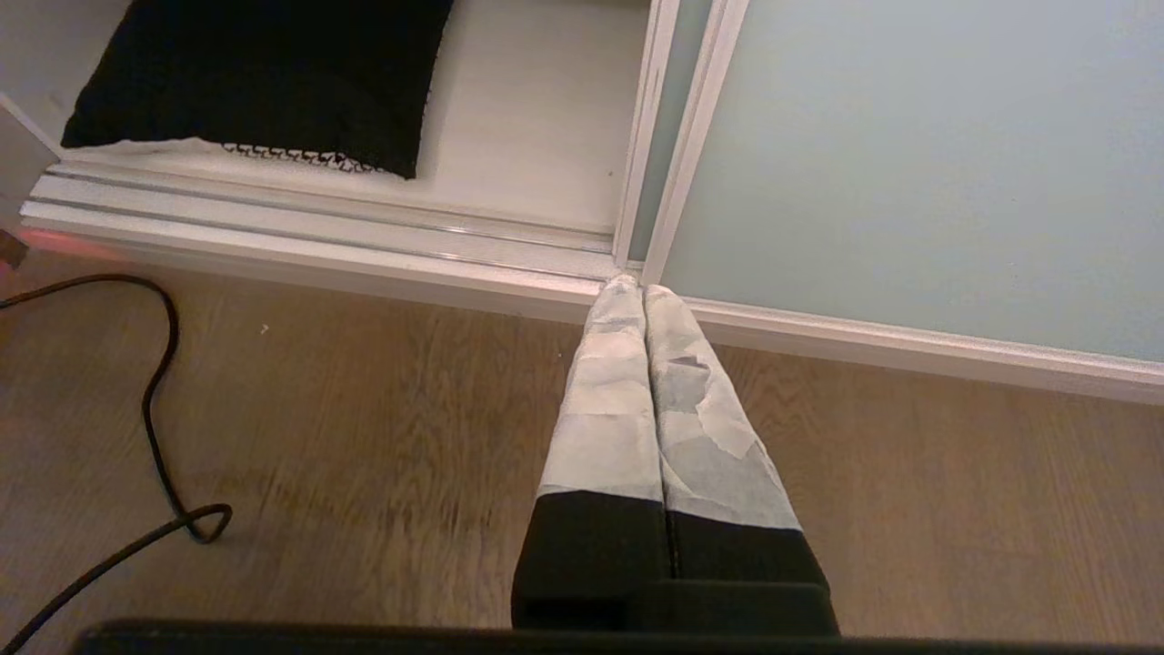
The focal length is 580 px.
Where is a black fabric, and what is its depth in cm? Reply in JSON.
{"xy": [296, 75], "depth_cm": 71.0}
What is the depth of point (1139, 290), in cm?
62.6
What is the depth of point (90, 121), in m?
0.694
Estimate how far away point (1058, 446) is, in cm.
77.3
